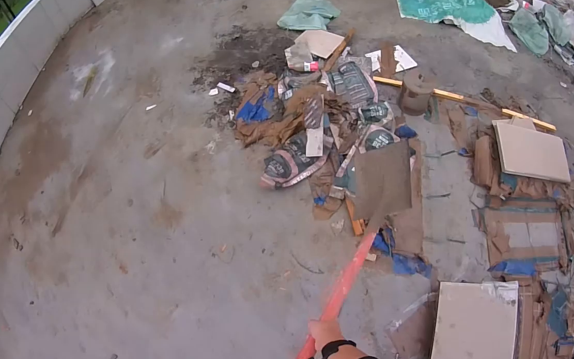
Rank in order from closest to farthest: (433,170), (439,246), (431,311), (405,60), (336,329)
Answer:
(336,329)
(431,311)
(439,246)
(433,170)
(405,60)

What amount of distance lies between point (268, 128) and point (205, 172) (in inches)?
17.03

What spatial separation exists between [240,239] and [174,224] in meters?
0.36

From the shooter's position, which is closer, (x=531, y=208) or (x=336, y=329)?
(x=336, y=329)

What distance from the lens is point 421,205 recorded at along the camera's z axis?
1514 millimetres

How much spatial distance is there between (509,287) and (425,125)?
3.437ft

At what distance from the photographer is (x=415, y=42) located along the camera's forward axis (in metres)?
2.13

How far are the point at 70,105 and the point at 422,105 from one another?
267.4 centimetres

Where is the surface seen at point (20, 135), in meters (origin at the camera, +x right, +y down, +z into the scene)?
(-2.422, -0.415, 2.113)

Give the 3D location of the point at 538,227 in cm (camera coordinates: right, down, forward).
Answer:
(145.5, 26.9, 138.6)

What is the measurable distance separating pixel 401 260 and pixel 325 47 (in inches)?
59.92

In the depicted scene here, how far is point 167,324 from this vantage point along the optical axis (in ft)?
4.33

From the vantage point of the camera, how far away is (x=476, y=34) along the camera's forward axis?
221.9 cm

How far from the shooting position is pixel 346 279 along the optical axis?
2.581 feet

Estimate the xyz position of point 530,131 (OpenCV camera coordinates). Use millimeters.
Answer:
(1593, -314, 1602)

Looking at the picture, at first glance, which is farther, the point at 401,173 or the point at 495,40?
the point at 495,40

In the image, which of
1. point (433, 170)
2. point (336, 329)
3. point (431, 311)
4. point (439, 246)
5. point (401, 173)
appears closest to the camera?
point (336, 329)

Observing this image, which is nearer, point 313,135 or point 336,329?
point 336,329

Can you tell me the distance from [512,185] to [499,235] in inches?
11.43

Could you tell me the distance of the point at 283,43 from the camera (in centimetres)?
219.4

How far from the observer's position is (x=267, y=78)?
1.97m

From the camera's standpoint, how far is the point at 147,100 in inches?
80.16

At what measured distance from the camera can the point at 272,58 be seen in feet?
6.94
